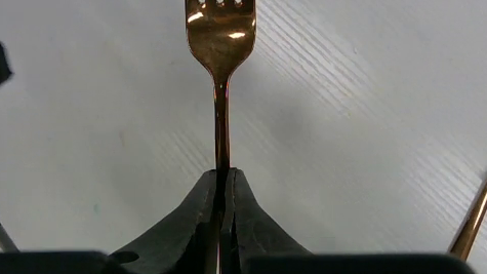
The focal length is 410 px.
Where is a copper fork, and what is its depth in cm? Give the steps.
Position in the image: (219, 26)
Edge pixels: (187, 25), (254, 22)
Span in pixels = sqrt((254 - 187)**2 + (25 - 22)**2) = 67 px
Real span ~ 2.2 cm
Distance from the camera = focal length * real span / span in pixels = 410 * 2.2 / 67 = 13.5 cm
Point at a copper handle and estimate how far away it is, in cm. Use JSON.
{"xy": [460, 246], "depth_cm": 22.8}
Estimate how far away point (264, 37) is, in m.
0.265
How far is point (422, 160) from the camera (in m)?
0.237
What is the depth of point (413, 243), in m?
0.236
